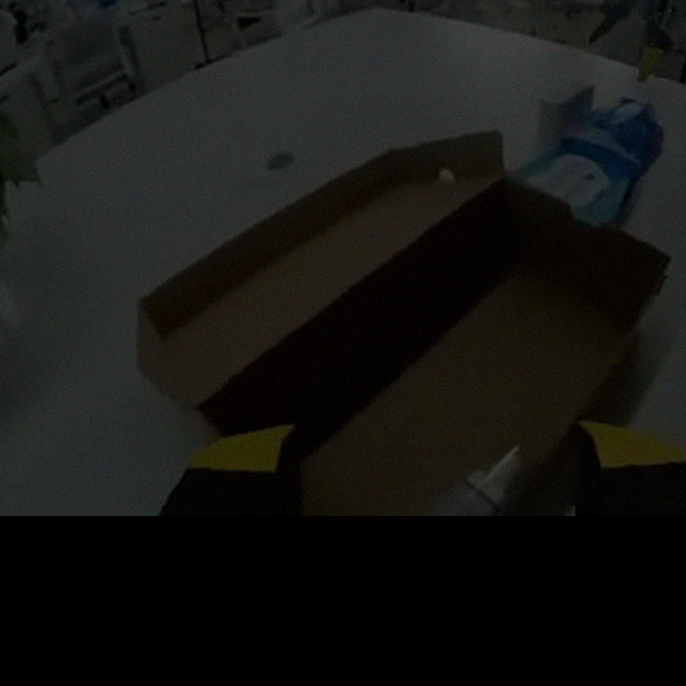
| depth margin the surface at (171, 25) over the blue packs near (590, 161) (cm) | 211.8 |
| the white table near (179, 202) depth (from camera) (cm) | 54.8 |
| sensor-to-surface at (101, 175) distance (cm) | 66.2 |
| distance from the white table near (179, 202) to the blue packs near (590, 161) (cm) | 51.3 |
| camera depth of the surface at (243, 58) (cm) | 97.4 |
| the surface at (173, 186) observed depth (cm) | 58.4 |
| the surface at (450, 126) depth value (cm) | 57.7 |
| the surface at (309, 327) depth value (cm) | 26.4 |
